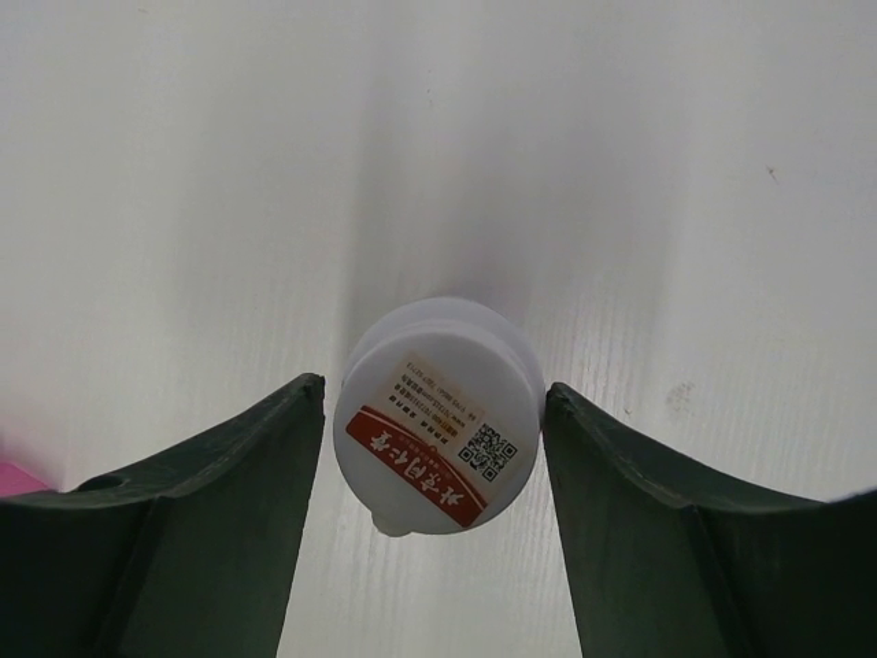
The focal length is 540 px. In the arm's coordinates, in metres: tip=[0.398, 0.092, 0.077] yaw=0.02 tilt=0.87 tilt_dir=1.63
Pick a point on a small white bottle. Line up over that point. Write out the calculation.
Small white bottle: pixel (440, 410)
Going straight down, the gripper lands at: (430, 393)
Offset right in the picture ≈ 0.005 m
Offset up in the picture ≈ 0.004 m
Picture right, in the arm's axes = (cos(yaw), sin(yaw)) = (cos(0.02), sin(0.02)) = (1.000, 0.020)
Picture up, in the arm's axes = (-sin(yaw), cos(yaw)) = (-0.020, 1.000)
Move = offset right × picture right + offset up × picture up = 0.005 × (1.000, 0.020) + 0.004 × (-0.020, 1.000) = (0.005, 0.004) m
New position = tip + move = (0.398, 0.092) + (0.005, 0.004) = (0.403, 0.096) m
Length of the move = √(0.005² + 0.004²) = 0.006 m
Lined up before moving (within 0.02 m)? 0.006 < 0.02, so yes
